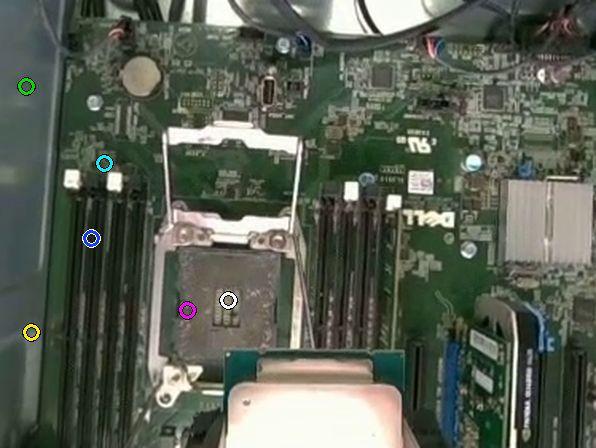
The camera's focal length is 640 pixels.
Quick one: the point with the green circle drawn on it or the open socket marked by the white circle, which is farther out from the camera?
the open socket marked by the white circle

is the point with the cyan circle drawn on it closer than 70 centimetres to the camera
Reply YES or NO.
YES

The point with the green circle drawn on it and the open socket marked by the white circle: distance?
about 13.9 centimetres

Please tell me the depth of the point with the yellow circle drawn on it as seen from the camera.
about 30.7 centimetres

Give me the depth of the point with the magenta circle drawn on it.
about 31.8 centimetres

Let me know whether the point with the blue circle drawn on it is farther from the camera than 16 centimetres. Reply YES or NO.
YES

